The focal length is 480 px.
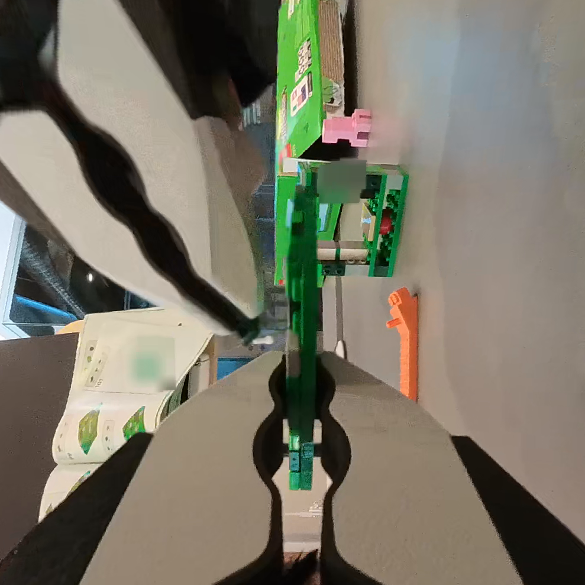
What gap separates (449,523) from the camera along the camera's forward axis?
0.07 m

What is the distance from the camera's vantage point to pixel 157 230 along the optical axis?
0.16m

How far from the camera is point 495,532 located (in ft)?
0.22

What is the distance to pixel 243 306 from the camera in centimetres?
15.0

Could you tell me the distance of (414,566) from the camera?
6.2 centimetres

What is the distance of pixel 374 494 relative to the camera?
76mm

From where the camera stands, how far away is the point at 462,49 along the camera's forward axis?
233 millimetres

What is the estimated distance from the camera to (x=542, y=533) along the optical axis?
6.8cm

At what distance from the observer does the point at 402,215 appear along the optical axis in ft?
1.03
